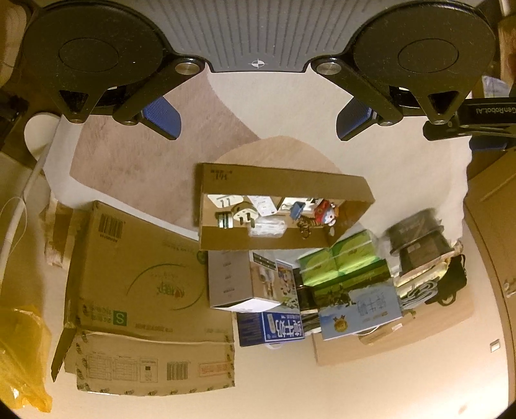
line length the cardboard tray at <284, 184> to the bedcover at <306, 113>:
13 cm
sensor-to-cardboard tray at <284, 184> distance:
41 cm
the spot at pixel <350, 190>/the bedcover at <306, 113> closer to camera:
the bedcover at <306, 113>
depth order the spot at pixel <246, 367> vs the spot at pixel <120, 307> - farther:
the spot at pixel <246, 367>
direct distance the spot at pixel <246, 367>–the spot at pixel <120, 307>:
120 cm
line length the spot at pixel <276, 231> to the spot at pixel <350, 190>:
21 cm
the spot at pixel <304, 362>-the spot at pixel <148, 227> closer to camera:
the spot at pixel <148, 227>
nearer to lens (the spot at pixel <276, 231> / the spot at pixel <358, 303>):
the spot at pixel <276, 231>
